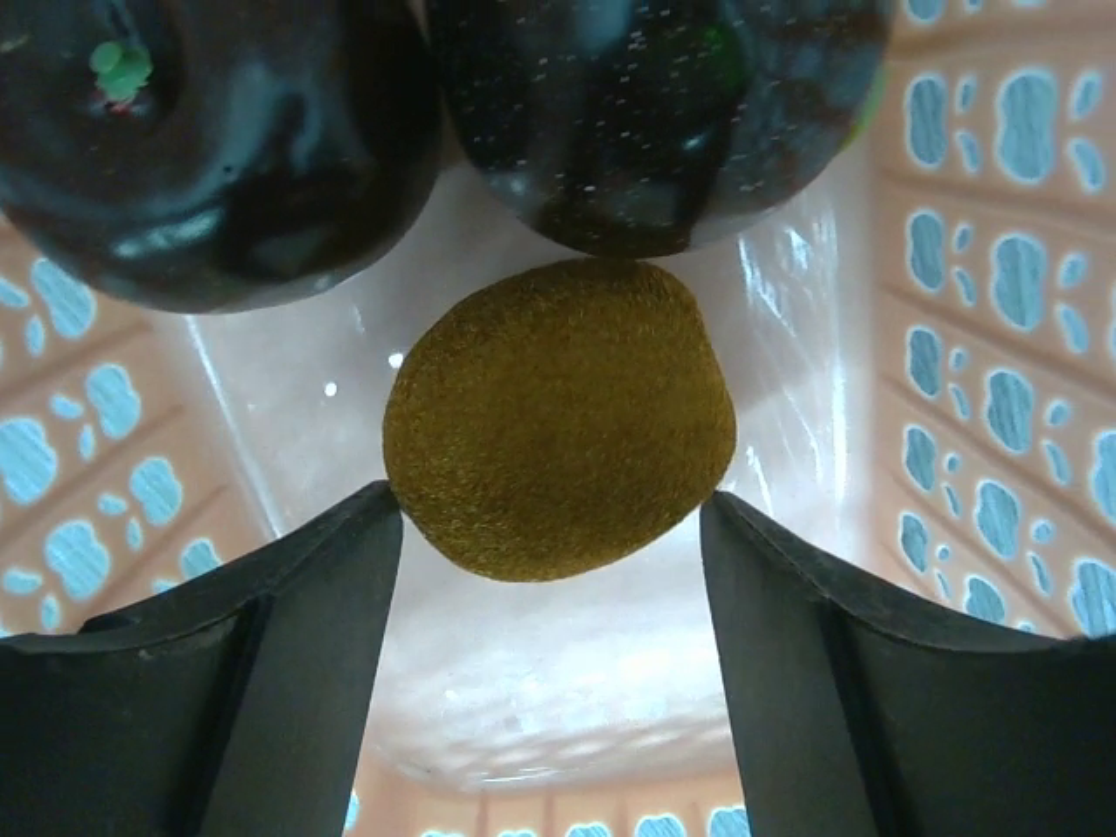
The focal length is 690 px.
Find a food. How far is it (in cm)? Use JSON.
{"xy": [560, 422], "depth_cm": 12.3}
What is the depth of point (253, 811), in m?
0.080
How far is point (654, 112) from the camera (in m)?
0.084
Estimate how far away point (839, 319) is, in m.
0.151
